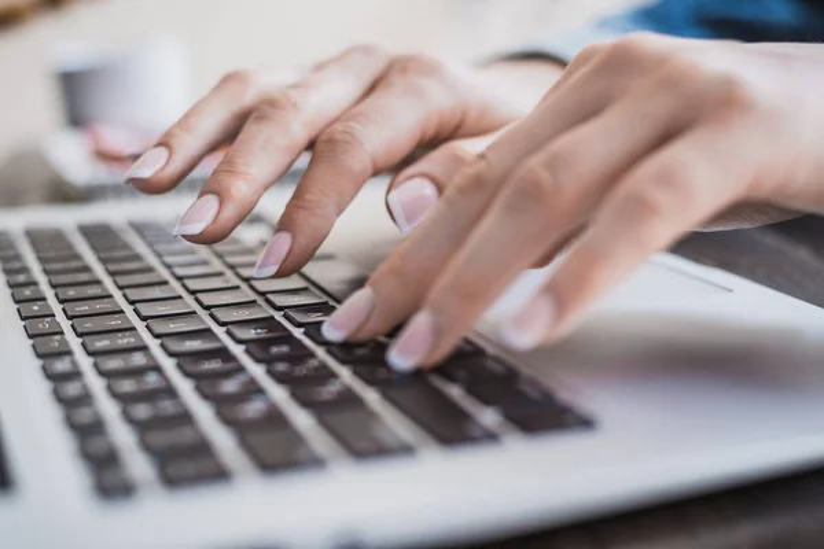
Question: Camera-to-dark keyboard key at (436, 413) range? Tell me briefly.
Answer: The dark keyboard key at (436, 413) sits about 37.0 centimetres away.

